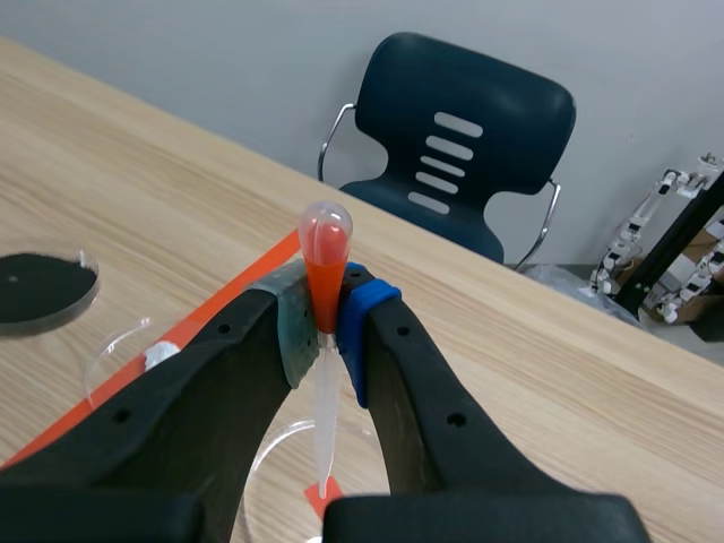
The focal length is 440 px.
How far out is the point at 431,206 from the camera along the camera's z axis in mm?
1114

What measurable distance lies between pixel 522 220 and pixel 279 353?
1518 millimetres

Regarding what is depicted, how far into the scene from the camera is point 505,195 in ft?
4.657

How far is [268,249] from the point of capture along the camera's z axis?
1.313ft

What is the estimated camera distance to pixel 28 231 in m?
0.347

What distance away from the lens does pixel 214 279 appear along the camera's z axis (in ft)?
1.169

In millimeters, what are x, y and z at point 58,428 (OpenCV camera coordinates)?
(-173, 89, 243)

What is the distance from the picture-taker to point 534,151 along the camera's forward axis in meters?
0.906

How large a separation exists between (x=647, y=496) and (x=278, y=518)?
25.0 centimetres

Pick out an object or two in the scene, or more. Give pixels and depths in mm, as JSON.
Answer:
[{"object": "dropper", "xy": [324, 266], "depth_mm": 89}]

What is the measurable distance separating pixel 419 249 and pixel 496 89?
60.4 centimetres

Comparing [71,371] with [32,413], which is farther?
[71,371]

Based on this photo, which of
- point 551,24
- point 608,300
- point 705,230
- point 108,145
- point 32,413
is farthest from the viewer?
point 705,230

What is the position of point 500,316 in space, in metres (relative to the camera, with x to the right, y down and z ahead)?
(0.121, 0.043, 0.407)

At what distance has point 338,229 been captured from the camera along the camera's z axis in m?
0.085

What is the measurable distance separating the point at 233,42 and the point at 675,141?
1.299m

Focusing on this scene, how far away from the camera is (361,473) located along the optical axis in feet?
0.870

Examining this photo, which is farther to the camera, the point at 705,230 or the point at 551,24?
the point at 705,230
